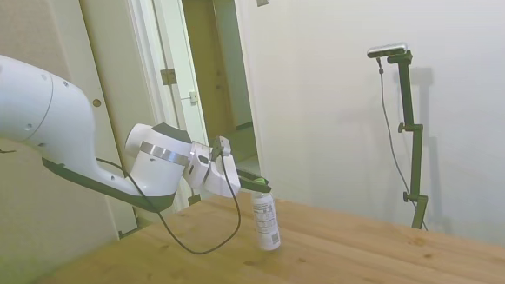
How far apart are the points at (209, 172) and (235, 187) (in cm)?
6.6
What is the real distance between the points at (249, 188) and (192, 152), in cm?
16.7
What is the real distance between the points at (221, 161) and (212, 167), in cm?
8.2
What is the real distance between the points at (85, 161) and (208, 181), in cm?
26.2
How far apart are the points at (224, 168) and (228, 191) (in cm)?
8.1
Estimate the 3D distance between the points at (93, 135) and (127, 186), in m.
0.123
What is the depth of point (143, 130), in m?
0.725
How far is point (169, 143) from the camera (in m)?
0.667
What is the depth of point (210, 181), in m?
0.746
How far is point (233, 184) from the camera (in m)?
0.753
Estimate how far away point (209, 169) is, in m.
0.750
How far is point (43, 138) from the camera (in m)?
0.480
